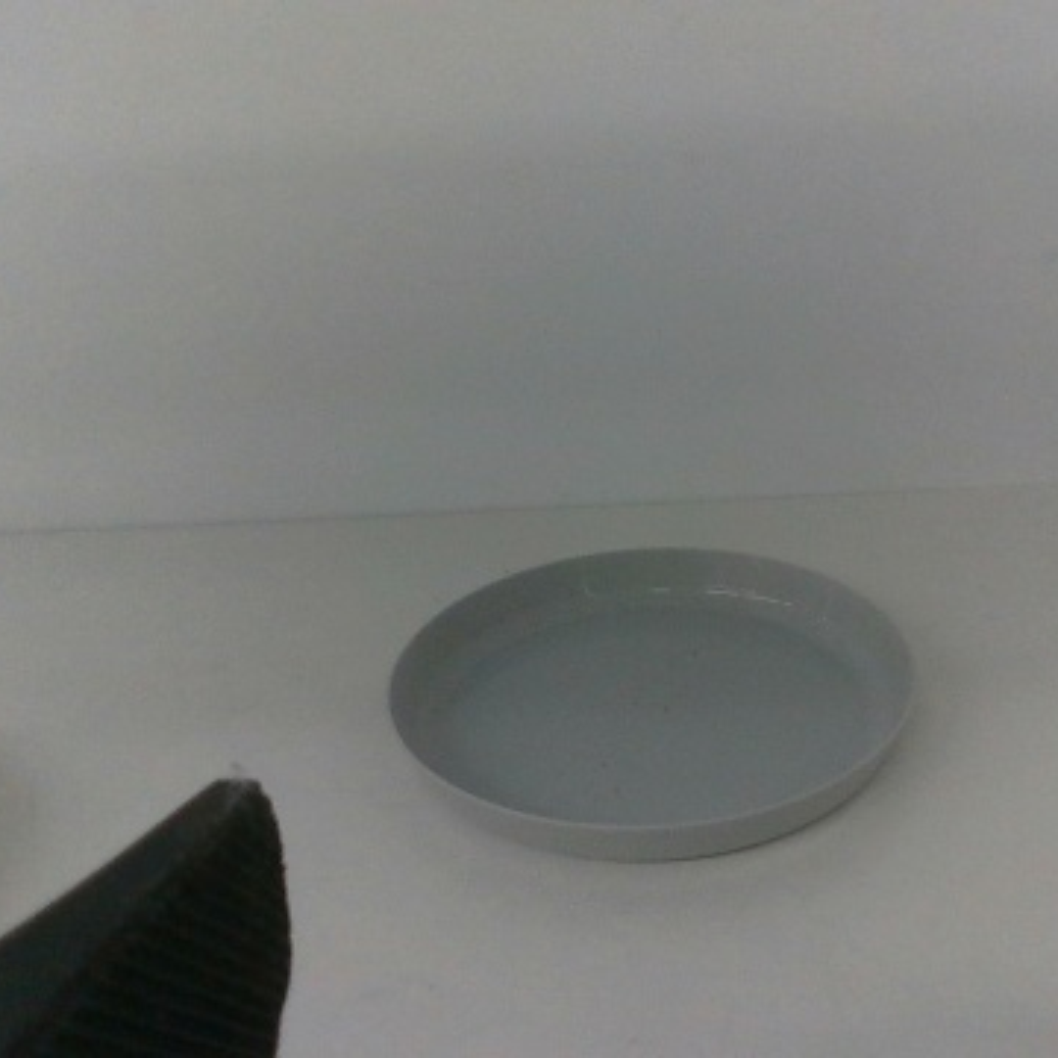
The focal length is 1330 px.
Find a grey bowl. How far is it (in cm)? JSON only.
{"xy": [653, 695], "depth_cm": 49.2}
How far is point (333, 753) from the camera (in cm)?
47.6
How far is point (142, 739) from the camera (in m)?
0.488
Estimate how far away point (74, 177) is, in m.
0.595
